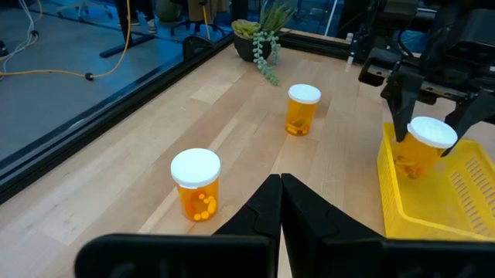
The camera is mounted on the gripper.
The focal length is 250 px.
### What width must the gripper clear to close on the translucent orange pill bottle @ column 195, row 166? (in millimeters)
38 mm

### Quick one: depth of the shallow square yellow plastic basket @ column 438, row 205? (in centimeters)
29.9 cm

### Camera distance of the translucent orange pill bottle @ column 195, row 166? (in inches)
9.4 in

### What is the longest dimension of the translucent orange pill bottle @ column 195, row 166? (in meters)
0.076 m

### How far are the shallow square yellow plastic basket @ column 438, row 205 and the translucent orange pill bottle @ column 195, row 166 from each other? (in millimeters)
291 mm

